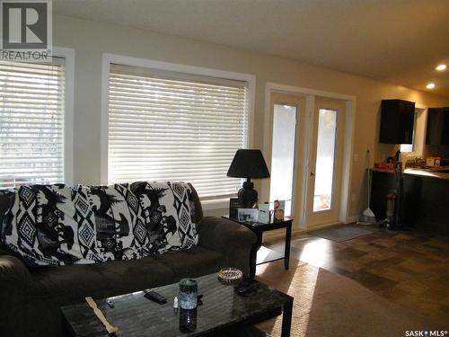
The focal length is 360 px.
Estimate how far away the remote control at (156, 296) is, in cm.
188.0
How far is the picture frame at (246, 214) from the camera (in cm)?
340.2
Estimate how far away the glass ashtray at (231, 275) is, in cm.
217.4
